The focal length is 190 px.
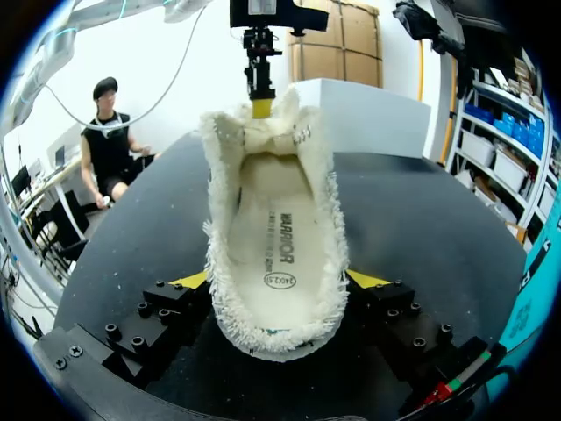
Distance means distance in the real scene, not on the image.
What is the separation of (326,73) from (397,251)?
1445 millimetres

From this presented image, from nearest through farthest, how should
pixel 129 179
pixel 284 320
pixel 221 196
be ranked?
pixel 284 320, pixel 221 196, pixel 129 179

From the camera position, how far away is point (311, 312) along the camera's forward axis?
72 millimetres

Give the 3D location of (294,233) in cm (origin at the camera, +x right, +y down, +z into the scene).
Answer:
(0.9, 1.7, 12.4)

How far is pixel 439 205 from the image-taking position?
19.4cm

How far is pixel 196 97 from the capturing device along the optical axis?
1200mm

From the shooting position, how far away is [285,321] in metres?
0.07

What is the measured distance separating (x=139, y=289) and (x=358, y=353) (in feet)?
0.53

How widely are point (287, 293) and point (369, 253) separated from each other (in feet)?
0.29

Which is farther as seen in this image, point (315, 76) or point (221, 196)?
point (315, 76)

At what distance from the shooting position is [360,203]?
0.655ft

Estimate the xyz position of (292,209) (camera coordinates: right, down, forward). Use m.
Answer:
(0.009, 0.001, 0.141)

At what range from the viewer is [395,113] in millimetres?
294

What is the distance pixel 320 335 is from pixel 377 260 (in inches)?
3.85

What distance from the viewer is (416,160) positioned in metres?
0.34

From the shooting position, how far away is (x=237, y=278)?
0.299ft

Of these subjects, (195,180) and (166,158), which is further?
(166,158)

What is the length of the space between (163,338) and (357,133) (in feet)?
1.27

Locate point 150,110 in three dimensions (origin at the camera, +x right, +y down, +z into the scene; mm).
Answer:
(-1133, -852, 1156)

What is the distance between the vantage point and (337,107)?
0.942 feet

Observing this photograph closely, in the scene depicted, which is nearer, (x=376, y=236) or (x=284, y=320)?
(x=284, y=320)

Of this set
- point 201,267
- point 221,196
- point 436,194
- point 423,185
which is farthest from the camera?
point 423,185

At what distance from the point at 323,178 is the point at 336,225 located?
28 millimetres
